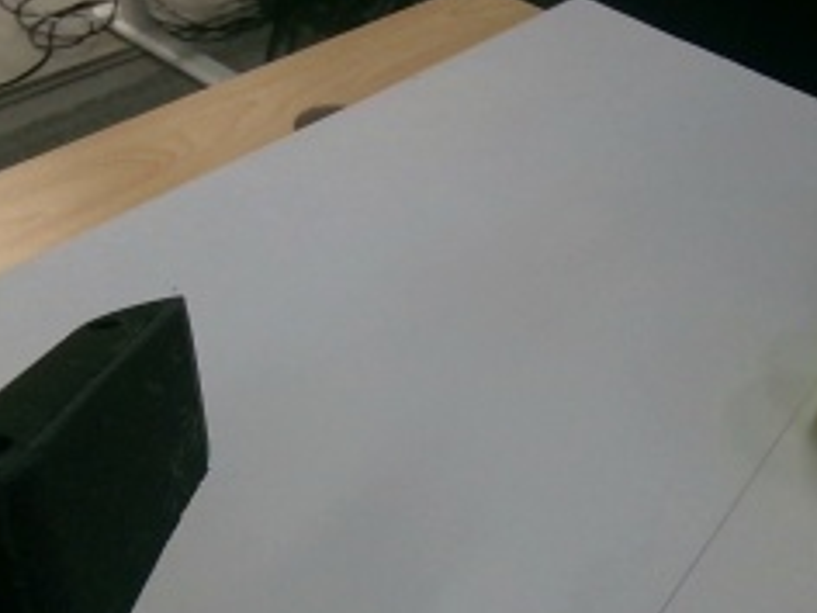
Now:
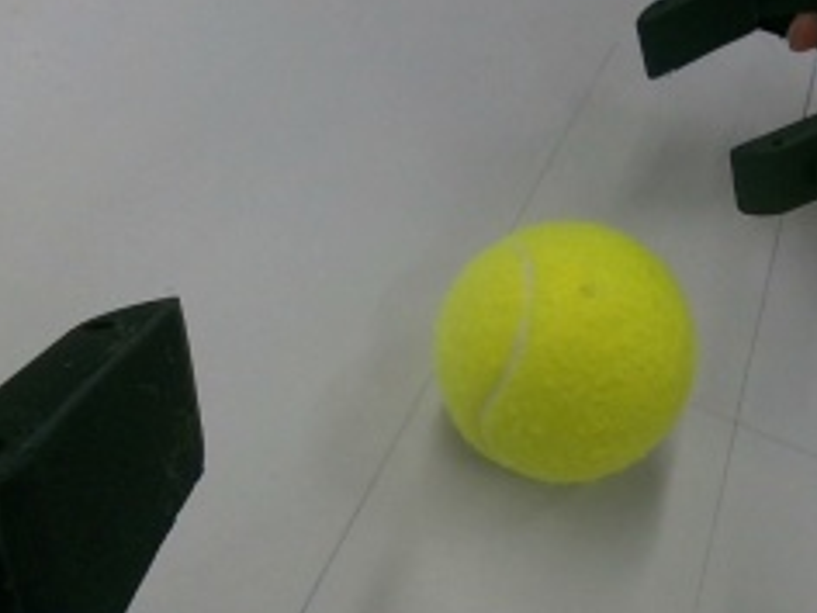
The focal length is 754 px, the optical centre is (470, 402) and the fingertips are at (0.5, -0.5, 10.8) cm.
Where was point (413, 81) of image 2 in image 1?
[781, 212]
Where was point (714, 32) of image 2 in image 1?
out of view
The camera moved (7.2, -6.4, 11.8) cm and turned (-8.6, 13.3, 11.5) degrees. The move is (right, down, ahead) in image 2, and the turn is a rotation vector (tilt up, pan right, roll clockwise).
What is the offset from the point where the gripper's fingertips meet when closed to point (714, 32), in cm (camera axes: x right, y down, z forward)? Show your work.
Same point in image 1: out of view, so can't triangulate
Estimated depth ≈ 26.8 cm
Right of the camera ≈ 8.8 cm
Down from the camera ≈ -13.3 cm
Offset = (right, down, depth) - fingertips = (8.8, -13.3, 26.8) - (0.5, -0.5, 10.8) = (8.3, -12.8, 16.0) cm
Would the fingertips close on that exact spot? no
